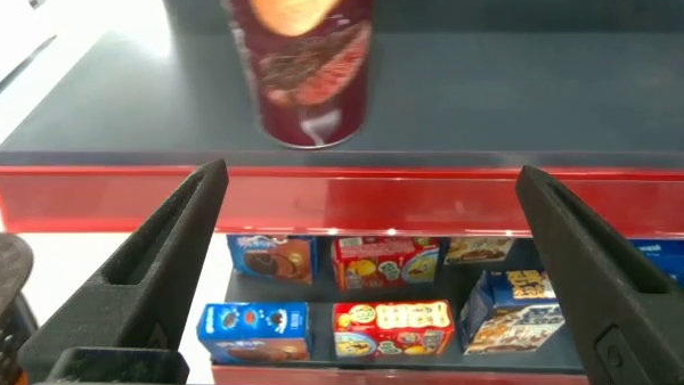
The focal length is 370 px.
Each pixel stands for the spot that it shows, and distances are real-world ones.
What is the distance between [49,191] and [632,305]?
237 millimetres

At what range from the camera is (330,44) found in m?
0.15

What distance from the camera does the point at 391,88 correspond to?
0.707 ft

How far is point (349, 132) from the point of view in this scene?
18.5cm

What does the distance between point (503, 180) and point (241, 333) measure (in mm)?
340

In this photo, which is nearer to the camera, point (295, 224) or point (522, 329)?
point (295, 224)

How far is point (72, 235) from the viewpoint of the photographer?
196 mm

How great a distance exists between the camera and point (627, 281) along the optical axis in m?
0.08

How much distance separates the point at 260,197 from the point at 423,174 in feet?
0.26

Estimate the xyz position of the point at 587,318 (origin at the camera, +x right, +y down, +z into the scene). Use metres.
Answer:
(0.059, 0.030, 0.088)

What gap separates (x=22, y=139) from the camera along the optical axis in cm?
19.2

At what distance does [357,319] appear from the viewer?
1.369 ft

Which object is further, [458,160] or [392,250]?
[392,250]

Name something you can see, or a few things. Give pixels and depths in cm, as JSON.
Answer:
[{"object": "maroon can", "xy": [308, 66], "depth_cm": 15.3}]

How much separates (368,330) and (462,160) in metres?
0.29

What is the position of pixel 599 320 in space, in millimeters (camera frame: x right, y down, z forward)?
(59, 29, 84)

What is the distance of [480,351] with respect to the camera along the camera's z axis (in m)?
0.46

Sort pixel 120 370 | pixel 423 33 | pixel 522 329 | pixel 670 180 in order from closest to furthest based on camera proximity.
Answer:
pixel 120 370, pixel 670 180, pixel 423 33, pixel 522 329
